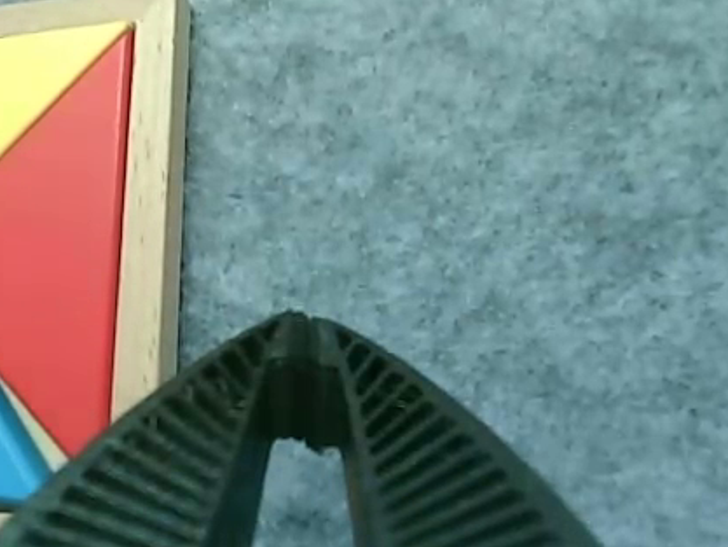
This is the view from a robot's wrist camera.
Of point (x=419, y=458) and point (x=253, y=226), point (x=419, y=458) is higher.
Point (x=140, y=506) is 66 mm above the table.
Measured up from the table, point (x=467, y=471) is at 55 mm.
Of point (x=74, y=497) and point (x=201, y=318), point (x=201, y=318) is lower.
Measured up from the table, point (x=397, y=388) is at 44 mm.
